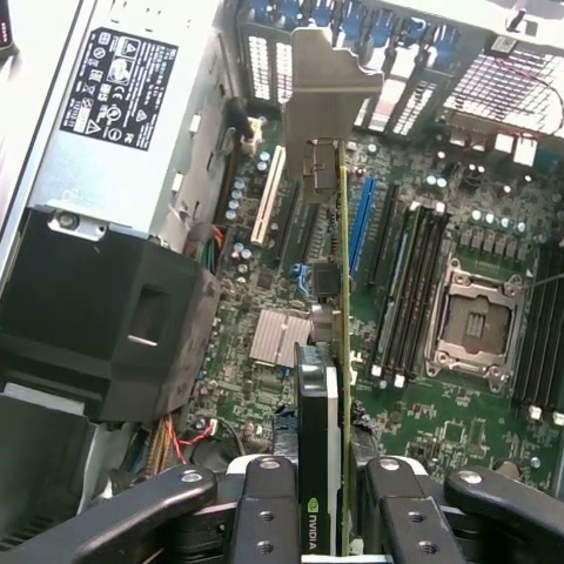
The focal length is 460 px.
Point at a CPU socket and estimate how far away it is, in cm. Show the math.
Location: (476, 320)
Endpoints: (432, 316), (517, 333)
Span in pixels = √((517 - 432)² + (333 - 316)²) = 87 px
True span ≈ 7.6 cm
Depth = focal length · true span / span in pixels = 460 · 7.6 / 87 = 40.2 cm
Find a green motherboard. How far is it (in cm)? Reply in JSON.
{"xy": [447, 422], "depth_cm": 38.4}
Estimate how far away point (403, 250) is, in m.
0.394
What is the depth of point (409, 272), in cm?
39.3
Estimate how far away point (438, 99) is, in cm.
33.3
